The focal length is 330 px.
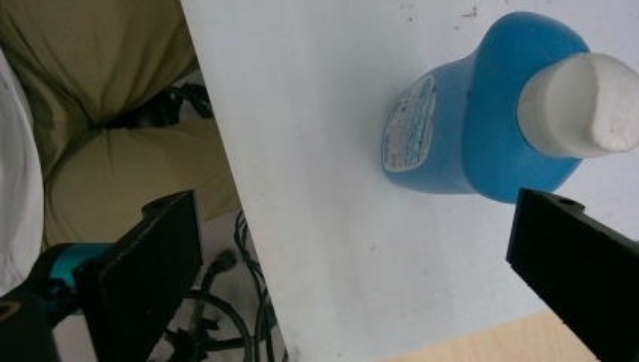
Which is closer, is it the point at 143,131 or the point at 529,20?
the point at 529,20

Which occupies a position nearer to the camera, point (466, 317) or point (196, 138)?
point (466, 317)

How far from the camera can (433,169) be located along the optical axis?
0.179 metres

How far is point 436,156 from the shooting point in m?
0.170

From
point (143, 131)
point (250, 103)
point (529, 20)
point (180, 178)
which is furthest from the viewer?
point (143, 131)

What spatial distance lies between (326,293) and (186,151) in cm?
25.1

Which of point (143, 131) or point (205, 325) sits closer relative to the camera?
point (143, 131)

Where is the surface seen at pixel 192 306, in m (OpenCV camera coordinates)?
(-0.339, 0.337, 0.871)

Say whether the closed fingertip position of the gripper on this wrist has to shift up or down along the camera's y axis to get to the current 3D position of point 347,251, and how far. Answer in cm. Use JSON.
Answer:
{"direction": "down", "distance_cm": 5.6}

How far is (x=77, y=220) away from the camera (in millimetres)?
370

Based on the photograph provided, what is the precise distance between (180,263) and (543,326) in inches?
13.91

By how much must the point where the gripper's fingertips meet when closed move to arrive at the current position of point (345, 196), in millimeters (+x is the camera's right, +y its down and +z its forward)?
(15, 8, 179)

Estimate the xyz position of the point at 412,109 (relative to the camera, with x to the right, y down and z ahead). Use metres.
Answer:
(0.061, -0.047, 0.214)

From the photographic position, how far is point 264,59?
11.09 inches

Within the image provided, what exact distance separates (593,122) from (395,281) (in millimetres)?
230

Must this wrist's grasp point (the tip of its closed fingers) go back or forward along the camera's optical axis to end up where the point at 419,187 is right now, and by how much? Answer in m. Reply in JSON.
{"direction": "forward", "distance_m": 0.113}

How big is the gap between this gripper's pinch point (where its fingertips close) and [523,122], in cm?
6.8

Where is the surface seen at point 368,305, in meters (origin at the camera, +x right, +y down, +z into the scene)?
(0.045, 0.113, 0.296)

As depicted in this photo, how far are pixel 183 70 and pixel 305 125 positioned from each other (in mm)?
276

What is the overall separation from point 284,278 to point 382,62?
0.684 feet

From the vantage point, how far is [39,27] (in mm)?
372

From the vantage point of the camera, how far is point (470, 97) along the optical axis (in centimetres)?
13.2

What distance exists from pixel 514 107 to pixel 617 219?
0.288 m

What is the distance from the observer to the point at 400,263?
29.6 cm

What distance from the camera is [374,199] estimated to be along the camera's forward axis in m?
0.292

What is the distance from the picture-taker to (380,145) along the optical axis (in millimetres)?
290

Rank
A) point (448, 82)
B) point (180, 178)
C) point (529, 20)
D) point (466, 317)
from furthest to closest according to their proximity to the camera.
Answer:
1. point (180, 178)
2. point (466, 317)
3. point (448, 82)
4. point (529, 20)
